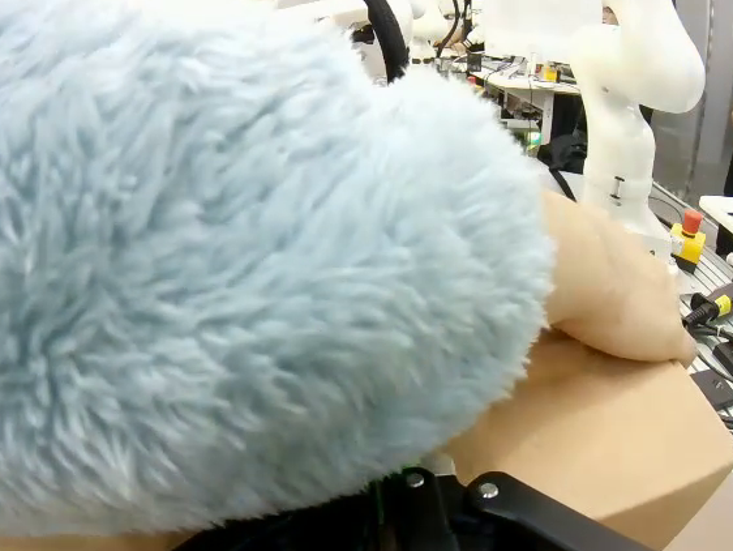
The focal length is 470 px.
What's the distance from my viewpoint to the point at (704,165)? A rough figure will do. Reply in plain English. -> I'd estimate 2.93 m.
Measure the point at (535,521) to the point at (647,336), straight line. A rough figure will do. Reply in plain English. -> Roughly 0.13 m.
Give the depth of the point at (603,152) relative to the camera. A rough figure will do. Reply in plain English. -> Somewhere near 0.62 m.
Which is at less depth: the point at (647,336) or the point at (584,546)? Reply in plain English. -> Pretty sure it's the point at (584,546).
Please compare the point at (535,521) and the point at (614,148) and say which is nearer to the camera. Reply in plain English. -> That would be the point at (535,521).
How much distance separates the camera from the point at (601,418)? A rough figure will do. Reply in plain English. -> I'd estimate 0.17 m.
